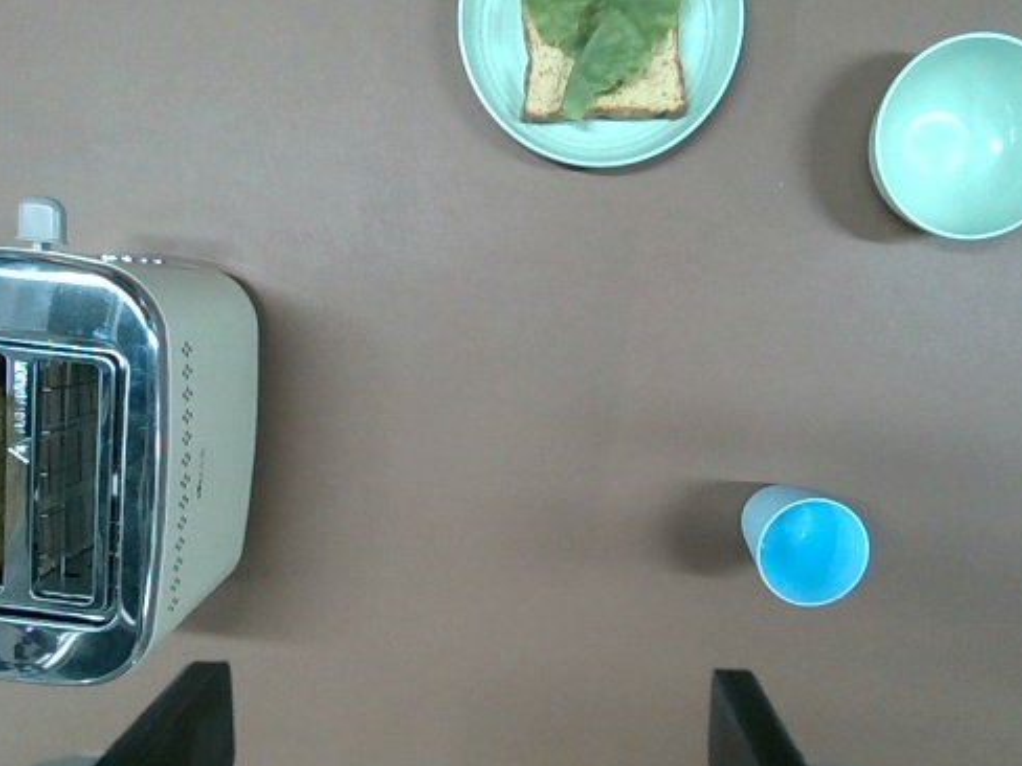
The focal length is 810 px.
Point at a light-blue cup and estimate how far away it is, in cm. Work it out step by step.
Pixel: (807, 543)
Endpoints: (805, 490), (805, 605)
Size in pixels = 605 - 490 = 115 px
Physical size ≈ 8.0 cm
Distance = focal length · physical size / size in pixels = 810 · 8.0 / 115 = 56.3 cm
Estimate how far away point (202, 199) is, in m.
0.60
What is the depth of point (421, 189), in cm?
60.2
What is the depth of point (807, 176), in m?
0.60
